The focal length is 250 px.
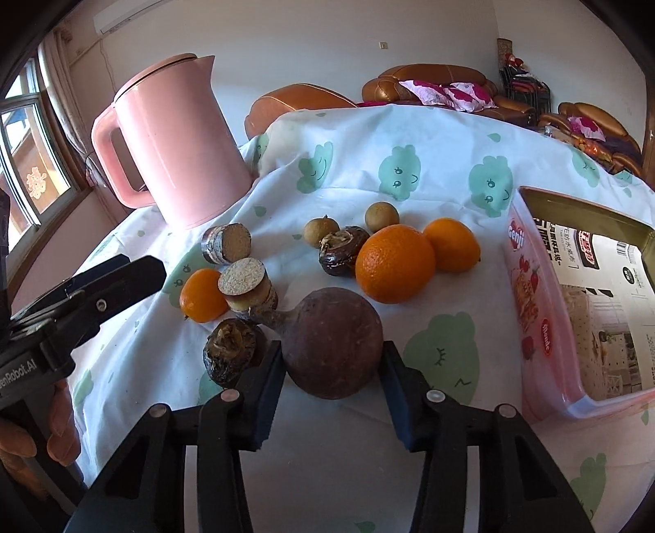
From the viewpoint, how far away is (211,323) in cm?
16.5

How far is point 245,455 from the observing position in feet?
0.335

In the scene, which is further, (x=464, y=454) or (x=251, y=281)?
(x=251, y=281)

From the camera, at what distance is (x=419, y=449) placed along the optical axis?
0.062m

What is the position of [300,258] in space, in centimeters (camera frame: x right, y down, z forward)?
(-2.2, -1.8, 19.0)

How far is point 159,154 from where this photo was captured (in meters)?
0.211

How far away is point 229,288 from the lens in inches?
5.69

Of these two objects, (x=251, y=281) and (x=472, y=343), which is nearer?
(x=472, y=343)

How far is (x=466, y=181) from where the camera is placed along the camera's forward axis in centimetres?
19.4

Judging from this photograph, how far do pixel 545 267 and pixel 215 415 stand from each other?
0.150 m

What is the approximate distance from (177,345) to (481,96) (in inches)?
123.89

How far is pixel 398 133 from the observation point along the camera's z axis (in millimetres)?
227

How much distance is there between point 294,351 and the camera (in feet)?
0.318

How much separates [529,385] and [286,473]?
0.414 ft

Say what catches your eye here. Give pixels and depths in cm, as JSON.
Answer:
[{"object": "brown fruit", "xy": [333, 342], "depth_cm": 9.3}, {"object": "cloth", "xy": [450, 295], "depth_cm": 14.1}, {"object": "dark chestnut", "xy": [229, 357], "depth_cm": 12.2}, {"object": "big orange", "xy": [395, 263], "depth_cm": 12.2}, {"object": "pink kettle", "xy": [180, 140], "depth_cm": 21.0}, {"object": "open pink box", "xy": [528, 295], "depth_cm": 10.6}]

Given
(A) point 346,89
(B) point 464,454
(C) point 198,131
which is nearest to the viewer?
(B) point 464,454

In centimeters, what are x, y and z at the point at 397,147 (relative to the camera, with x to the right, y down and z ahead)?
(7.0, -14.0, 22.7)

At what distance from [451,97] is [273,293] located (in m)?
2.564
